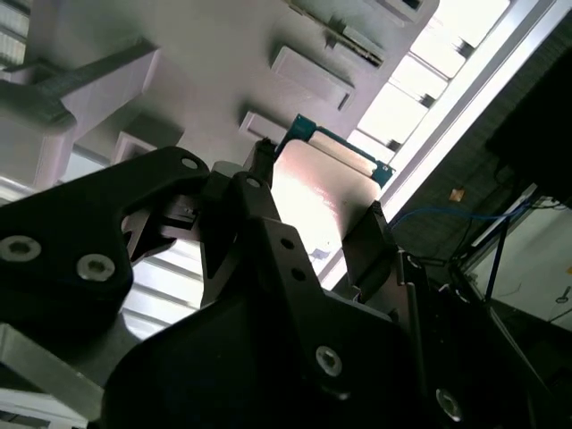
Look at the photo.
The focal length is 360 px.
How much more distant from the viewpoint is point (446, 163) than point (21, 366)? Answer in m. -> 1.116 m
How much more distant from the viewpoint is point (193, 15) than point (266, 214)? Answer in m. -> 0.114 m
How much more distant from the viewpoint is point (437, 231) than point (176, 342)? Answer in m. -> 1.260 m
